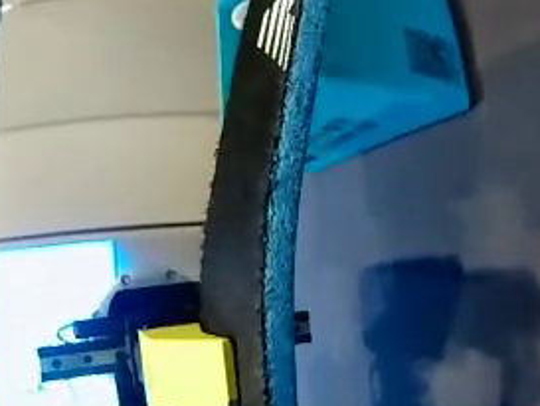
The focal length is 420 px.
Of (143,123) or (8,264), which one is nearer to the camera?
(8,264)

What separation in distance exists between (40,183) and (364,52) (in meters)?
1.883

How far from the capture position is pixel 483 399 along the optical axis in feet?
0.951

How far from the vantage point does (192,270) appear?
1.813 meters

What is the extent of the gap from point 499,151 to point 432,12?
0.431 ft

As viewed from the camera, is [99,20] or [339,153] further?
[99,20]

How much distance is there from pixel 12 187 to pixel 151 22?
1.151 meters

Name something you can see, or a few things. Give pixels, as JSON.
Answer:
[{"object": "insole", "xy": [258, 260]}]

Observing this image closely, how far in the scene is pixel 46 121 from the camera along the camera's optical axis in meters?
1.952

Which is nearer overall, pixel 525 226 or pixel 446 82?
pixel 525 226

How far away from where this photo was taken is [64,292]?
5.287 feet

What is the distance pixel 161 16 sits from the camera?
214.6cm

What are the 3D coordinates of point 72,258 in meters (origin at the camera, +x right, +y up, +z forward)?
(-0.853, -0.210, 1.653)

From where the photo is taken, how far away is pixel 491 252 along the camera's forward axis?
11.88 inches

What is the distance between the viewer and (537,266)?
25.4 centimetres

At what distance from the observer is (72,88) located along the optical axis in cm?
199.8

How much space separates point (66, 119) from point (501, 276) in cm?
214.6

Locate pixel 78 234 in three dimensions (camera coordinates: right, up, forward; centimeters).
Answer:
(-84.9, -11.1, 172.0)
